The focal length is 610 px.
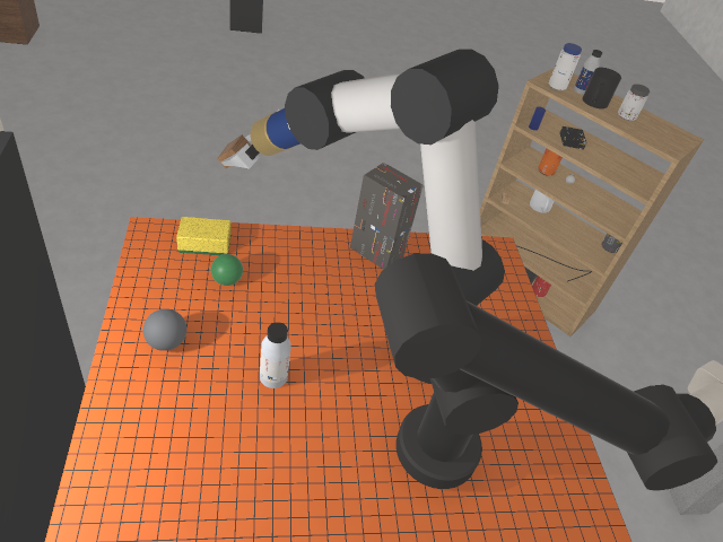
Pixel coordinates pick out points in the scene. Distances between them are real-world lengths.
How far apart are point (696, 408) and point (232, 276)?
0.74 meters

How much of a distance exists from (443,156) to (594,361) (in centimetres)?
178.7

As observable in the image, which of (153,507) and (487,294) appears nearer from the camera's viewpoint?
(153,507)

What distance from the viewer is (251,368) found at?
0.99 m

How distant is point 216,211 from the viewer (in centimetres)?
260.9

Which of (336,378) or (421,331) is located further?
(336,378)

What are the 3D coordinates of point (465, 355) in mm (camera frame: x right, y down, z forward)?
(114, 91, 666)

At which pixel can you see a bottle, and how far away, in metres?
[275, 356], 0.913 metres

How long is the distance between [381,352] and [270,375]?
0.20 m

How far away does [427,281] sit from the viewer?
0.66 m

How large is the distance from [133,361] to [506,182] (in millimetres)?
1814

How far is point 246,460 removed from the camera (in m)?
0.88

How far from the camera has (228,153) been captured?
117.1 centimetres

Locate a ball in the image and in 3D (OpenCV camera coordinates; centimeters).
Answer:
[164, 330], at (-30.4, 9.1, 94.5)

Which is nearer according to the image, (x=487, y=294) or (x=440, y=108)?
(x=440, y=108)

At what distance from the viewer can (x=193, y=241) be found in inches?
44.42

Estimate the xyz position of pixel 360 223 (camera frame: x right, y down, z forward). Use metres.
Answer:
(-0.001, -0.092, 1.171)

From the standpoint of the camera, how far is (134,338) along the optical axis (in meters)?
1.00

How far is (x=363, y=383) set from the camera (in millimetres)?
1003

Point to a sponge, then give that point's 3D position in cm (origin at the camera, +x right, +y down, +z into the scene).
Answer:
(203, 236), at (-29.1, -6.4, 113.1)
